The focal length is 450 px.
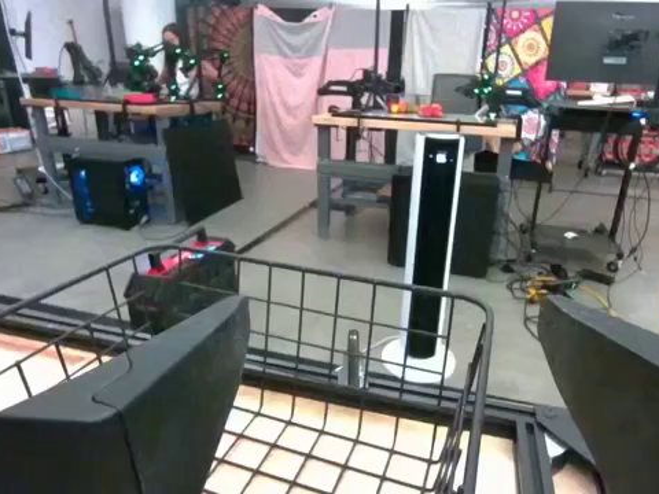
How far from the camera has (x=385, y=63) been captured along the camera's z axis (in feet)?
13.984

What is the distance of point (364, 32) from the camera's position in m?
4.117

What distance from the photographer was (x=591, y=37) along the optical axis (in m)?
2.398

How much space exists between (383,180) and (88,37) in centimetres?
310.6

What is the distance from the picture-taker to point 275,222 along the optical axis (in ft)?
11.211

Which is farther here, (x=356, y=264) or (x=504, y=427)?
(x=356, y=264)

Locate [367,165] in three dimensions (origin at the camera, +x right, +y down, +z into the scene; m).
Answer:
(0.250, -0.531, 2.883)

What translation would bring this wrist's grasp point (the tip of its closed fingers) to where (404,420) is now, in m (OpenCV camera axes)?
(0.042, 0.123, 0.250)

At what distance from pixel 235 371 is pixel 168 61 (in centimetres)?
349.7

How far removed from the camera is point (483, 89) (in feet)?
9.087

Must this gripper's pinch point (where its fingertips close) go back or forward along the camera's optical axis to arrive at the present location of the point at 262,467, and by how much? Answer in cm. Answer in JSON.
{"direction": "forward", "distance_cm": 21.1}

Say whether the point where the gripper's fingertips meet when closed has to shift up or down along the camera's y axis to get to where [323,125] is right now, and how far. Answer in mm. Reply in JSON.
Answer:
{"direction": "up", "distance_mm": 736}

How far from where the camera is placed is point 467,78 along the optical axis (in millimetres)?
4290

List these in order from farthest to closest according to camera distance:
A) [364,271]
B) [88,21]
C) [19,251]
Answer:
1. [88,21]
2. [19,251]
3. [364,271]

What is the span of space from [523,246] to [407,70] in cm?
235.3

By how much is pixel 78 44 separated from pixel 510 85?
3638 mm

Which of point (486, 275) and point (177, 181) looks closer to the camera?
point (486, 275)

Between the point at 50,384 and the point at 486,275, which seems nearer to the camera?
the point at 50,384

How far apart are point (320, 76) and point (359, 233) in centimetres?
198.7

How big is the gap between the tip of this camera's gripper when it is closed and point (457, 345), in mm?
1970

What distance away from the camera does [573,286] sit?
247.9cm

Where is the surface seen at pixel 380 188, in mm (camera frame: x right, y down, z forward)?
(387, -434, 3295)

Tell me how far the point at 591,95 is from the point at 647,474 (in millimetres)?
3016

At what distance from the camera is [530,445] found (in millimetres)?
312

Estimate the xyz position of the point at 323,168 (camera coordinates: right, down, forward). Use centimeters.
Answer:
(-3.4, -51.8, 293.1)

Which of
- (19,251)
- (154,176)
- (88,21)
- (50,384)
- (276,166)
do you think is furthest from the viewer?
(276,166)

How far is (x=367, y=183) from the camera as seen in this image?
299.8 centimetres
